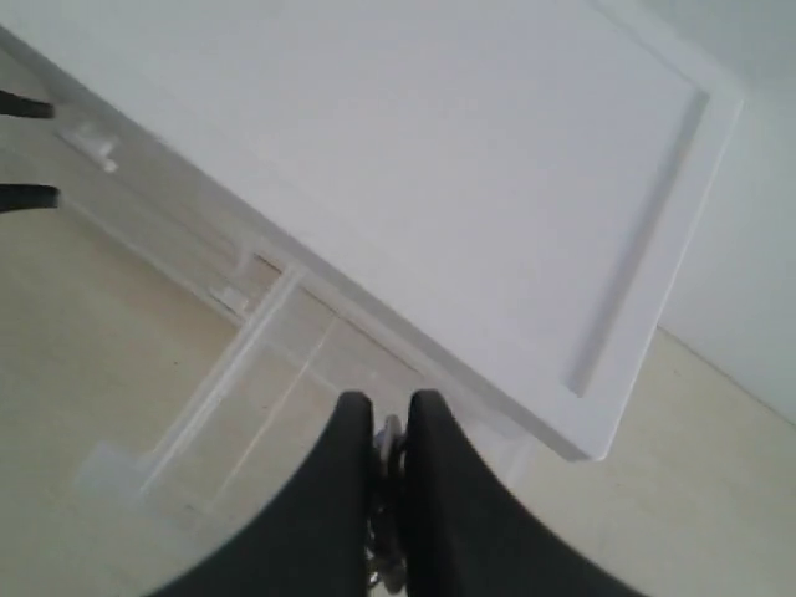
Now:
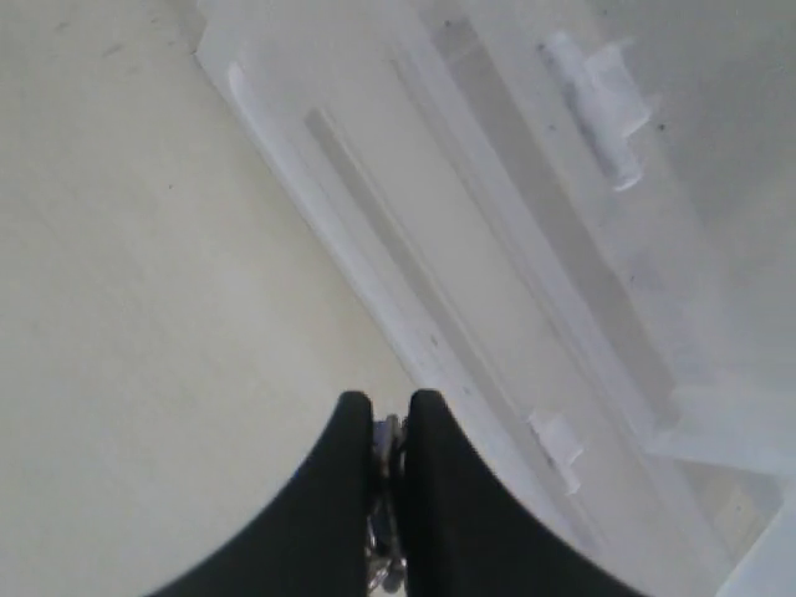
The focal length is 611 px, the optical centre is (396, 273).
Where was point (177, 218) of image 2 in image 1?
[51, 271]
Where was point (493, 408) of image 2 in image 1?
[286, 325]
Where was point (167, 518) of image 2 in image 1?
[87, 431]
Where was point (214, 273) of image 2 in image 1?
[82, 294]
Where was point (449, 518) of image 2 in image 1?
on the gripper
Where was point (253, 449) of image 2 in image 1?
[131, 385]
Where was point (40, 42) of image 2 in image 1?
out of view
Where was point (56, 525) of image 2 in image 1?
[23, 446]
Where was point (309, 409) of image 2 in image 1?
[162, 356]
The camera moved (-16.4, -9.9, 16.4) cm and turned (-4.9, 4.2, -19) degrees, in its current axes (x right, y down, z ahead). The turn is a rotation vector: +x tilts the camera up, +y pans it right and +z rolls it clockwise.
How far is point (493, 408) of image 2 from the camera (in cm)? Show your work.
In image 1: (286, 325)
Lens distortion: small
Without the rotation = (286, 325) rotated by (4.9, -4.2, 19) degrees = (237, 227)
Parallax in x = 237 - 493 = -256 px
Pixels from centre = 237 - 396 = -159 px
Depth = (focal length * move right - pixels from centre * move ahead) / parallax = (611 * (-16.4) - (-159) * 16.4) / (-256) = (-10020.4 - (-2607.6)) / (-256) = -7412.8 / (-256) = 29.0 cm
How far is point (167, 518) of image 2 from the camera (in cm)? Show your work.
In image 1: (87, 431)
Lens distortion: small
Without the rotation = (87, 431) rotated by (4.9, -4.2, 19) degrees = (5, 264)
Parallax in y = 264 - 518 = -254 px
Pixels from centre = 264 - 273 = -9 px
Depth = (focal length * move down - pixels from centre * move ahead) / parallax = (611 * (-9.9) - (-9) * 16.4) / (-254) = (-6048.9 - (-147.6)) / (-254) = -5901.3 / (-254) = 23.2 cm
